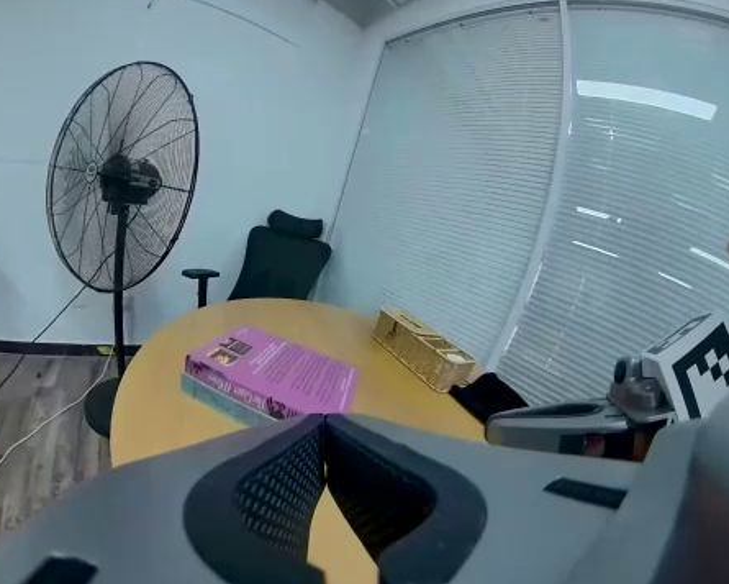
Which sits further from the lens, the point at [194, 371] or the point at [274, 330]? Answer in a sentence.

Checking the point at [274, 330] against the point at [194, 371], the farther from the camera turns out to be the point at [274, 330].

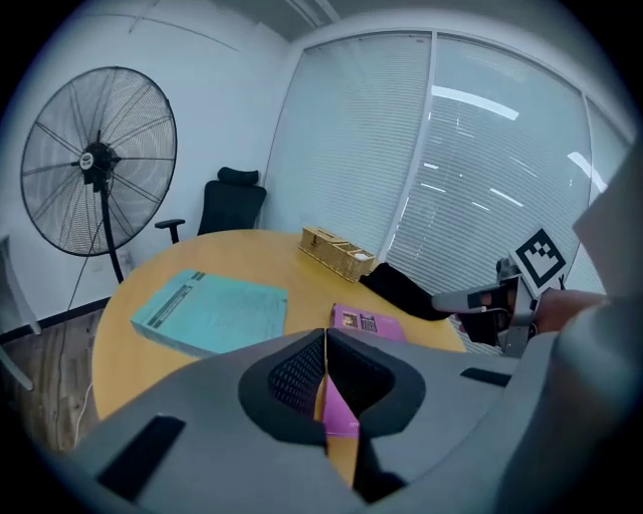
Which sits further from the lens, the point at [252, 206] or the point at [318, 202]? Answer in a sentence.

Checking the point at [318, 202] against the point at [252, 206], the farther from the camera turns out to be the point at [252, 206].

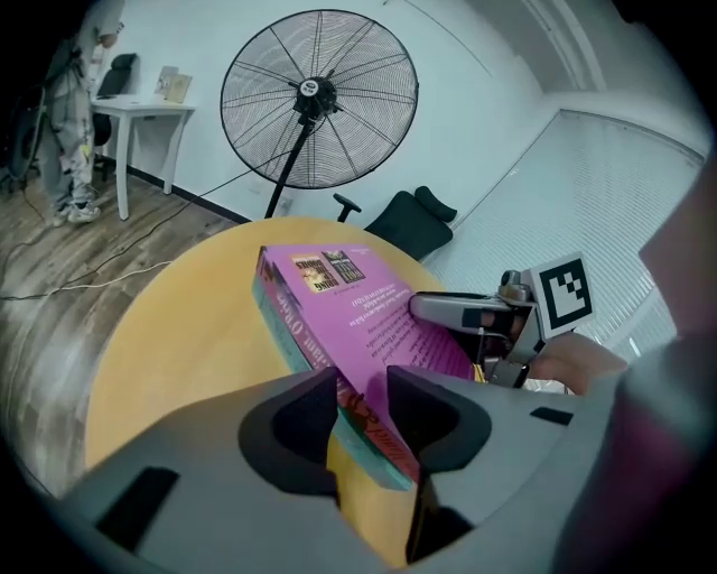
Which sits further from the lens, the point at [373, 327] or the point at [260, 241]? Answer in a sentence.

Checking the point at [260, 241] against the point at [373, 327], the farther from the camera turns out to be the point at [260, 241].

